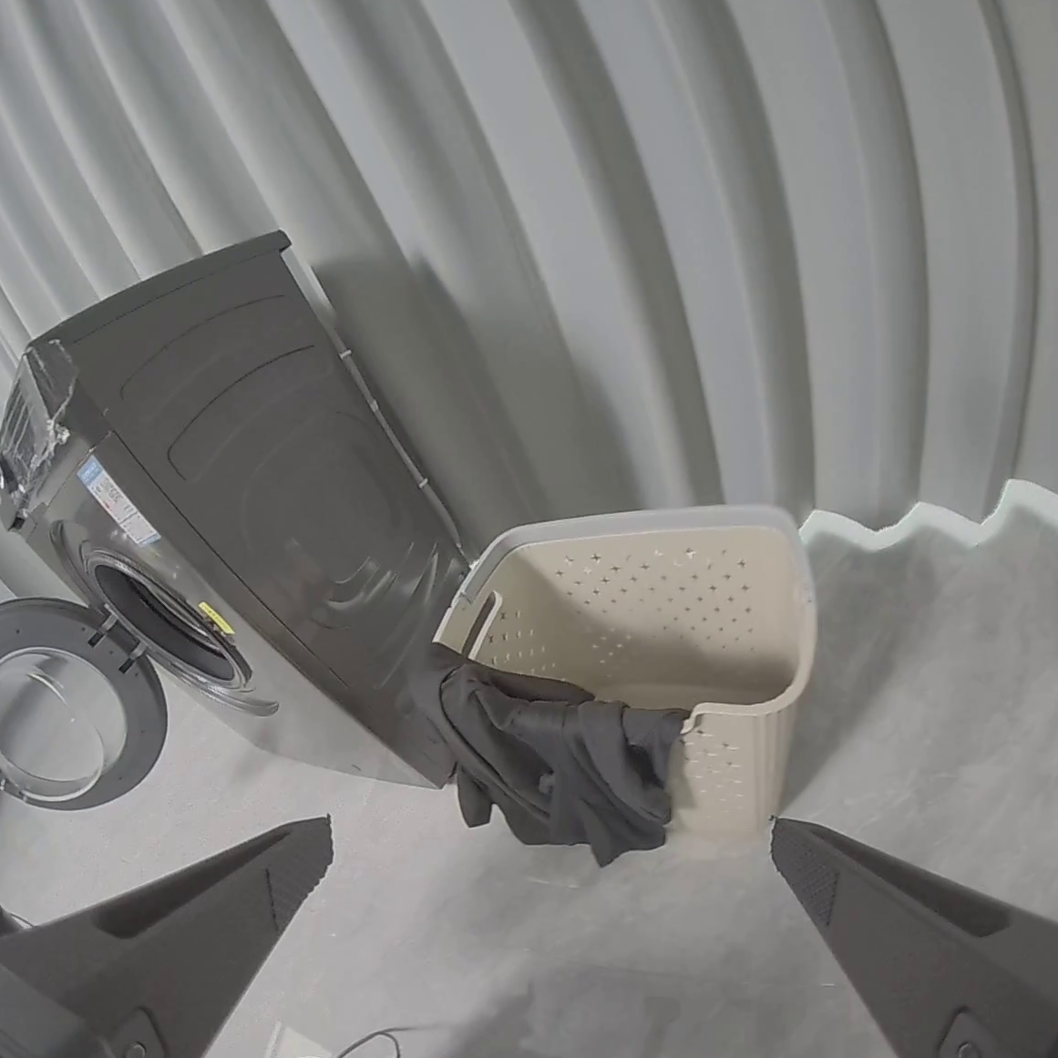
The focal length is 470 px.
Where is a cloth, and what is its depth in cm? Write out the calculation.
Position in the image: (573, 769)
Endpoints: (442, 734), (667, 794)
Span in the image = √((667 − 442)² + (794 − 734)²) = 233 px
True span ≈ 23.9 cm
Depth = focal length × true span ÷ span in the image = 470 × 23.9 ÷ 233 = 48.2 cm
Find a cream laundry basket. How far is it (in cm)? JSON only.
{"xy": [664, 609], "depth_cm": 64.9}
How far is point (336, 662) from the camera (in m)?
0.614
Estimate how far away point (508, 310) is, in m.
0.725
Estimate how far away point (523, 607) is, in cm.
66.8
